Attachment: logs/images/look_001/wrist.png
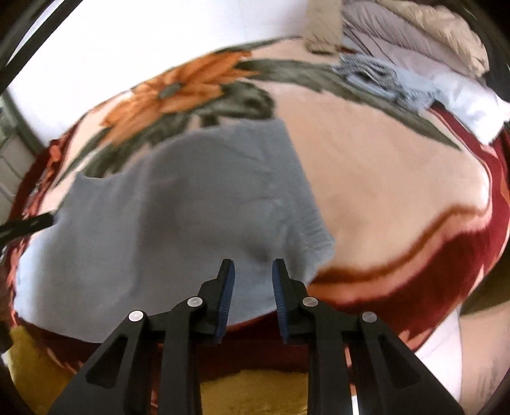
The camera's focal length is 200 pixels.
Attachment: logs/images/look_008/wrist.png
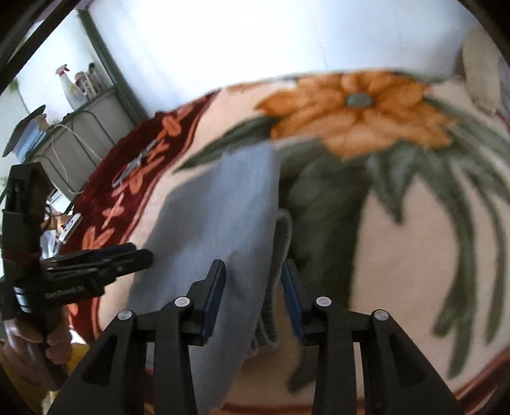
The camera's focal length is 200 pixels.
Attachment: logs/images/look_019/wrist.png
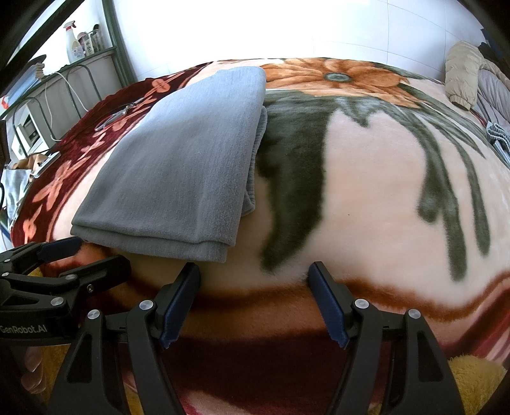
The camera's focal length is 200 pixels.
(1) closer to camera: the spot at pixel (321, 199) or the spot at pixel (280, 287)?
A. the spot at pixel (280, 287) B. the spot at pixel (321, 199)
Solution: A.
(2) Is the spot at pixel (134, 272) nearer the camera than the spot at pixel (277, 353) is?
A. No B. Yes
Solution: A.
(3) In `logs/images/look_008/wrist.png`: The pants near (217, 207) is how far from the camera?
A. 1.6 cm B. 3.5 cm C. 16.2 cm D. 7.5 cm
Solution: C.
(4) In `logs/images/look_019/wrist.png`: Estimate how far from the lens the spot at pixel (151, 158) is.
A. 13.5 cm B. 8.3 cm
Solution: A.
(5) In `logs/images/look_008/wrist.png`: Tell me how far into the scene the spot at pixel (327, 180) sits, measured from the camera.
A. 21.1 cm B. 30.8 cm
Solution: A.
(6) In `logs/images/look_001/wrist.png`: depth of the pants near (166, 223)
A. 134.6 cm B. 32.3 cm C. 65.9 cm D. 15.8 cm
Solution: D.
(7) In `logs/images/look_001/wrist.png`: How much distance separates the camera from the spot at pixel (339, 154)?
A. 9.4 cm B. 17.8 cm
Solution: B.
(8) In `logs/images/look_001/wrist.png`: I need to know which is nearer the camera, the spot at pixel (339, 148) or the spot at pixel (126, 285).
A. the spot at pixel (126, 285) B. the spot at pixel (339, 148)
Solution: A.
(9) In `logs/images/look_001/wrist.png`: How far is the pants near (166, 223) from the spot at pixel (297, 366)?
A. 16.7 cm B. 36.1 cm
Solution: A.
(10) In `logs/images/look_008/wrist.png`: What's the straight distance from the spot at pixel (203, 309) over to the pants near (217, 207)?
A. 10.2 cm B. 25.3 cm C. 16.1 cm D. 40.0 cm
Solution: A.
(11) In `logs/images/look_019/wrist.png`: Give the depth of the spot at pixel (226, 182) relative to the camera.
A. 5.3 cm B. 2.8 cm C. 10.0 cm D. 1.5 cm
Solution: C.
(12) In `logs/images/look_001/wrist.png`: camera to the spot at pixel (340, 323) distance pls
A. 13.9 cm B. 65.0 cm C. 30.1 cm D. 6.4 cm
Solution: D.
